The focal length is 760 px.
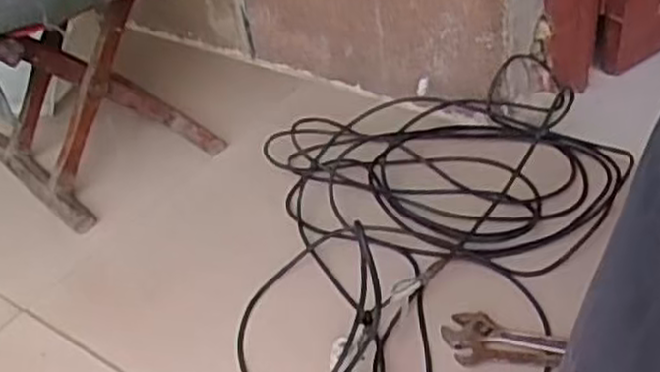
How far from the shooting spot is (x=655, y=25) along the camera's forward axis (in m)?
1.154

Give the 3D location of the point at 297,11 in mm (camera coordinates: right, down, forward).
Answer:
(-50, -271, 1181)

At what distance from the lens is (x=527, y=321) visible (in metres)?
0.831

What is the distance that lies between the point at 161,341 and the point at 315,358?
189 millimetres

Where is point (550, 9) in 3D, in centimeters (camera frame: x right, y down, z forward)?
(31.4, -25.1, 106.8)

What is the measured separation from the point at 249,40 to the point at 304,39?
15.2cm

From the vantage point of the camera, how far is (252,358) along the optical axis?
0.844 meters

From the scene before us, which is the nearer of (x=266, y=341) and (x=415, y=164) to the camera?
(x=266, y=341)

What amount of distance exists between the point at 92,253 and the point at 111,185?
5.91 inches

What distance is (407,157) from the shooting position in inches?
41.70

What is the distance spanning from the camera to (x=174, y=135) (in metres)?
1.220

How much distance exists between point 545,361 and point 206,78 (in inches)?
29.35

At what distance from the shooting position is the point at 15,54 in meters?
0.892

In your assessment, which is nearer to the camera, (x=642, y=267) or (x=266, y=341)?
(x=642, y=267)

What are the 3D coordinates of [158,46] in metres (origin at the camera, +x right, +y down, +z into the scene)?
(-0.297, -0.243, 1.332)

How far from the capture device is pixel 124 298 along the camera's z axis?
0.969m

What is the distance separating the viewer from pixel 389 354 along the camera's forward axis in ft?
2.688

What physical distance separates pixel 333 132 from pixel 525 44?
295 mm

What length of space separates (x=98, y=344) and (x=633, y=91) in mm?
834

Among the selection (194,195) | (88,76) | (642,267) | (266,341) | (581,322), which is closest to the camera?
(642,267)

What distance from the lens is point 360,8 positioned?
1.089 metres

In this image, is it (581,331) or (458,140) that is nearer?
(581,331)

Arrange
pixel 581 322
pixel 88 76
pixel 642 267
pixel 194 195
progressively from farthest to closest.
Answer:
pixel 194 195, pixel 88 76, pixel 581 322, pixel 642 267
